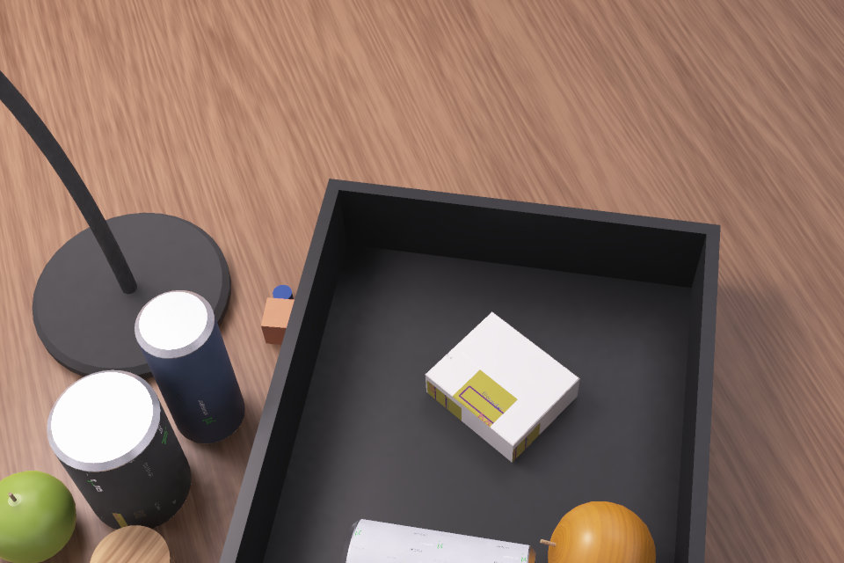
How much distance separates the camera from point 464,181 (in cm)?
100.0

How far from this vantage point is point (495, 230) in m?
0.911

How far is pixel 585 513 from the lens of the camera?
2.481 ft

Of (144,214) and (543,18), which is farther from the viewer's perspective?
(543,18)

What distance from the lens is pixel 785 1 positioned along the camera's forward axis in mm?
1107

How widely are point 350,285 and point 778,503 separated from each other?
1.195ft

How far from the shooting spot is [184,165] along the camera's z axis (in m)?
1.021

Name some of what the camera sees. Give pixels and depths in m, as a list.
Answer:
- box (502, 386): 0.851 m

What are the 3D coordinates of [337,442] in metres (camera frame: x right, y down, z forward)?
(-0.063, 0.118, 0.863)

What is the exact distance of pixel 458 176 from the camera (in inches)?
39.49

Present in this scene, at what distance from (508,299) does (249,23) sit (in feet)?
1.308

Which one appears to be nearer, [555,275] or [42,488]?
[42,488]

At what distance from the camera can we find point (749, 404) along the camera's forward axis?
87.1 centimetres

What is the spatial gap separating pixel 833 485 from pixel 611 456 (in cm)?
15.7

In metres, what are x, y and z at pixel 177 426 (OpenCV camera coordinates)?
(-0.181, 0.107, 0.862)

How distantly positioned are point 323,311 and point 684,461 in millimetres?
292

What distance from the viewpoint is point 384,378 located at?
0.891 metres

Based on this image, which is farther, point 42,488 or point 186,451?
point 186,451
